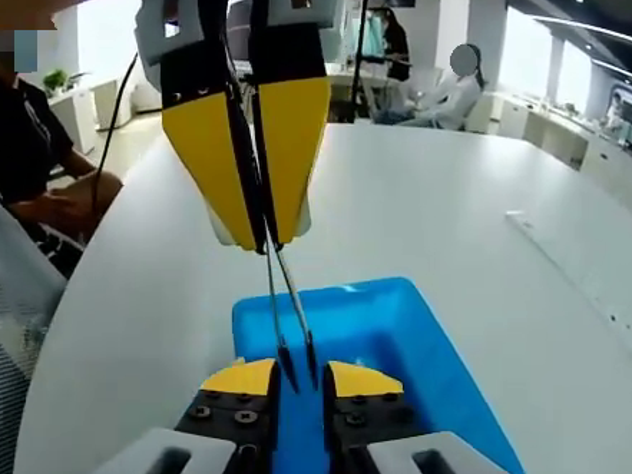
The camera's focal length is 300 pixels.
Comparing point column 144, row 252 with point column 232, row 344, the nearer to the camera is point column 232, row 344.
As the crow flies, point column 115, row 312 to point column 232, row 344 is 11.2 cm.
The z-distance from the camera to point column 397, row 191 is 43.3 cm.
Taking depth into account, point column 129, row 252 and point column 401, row 93 are 235.5 cm apart.
Of point column 271, row 172 and point column 129, row 252, the one nearer the lens is point column 271, row 172.
Measured from the camera, point column 401, row 93 sits behind point column 115, row 312 by 192.4 cm.
Point column 271, row 172 lies at a distance from point column 144, row 252 of about 26.7 cm.
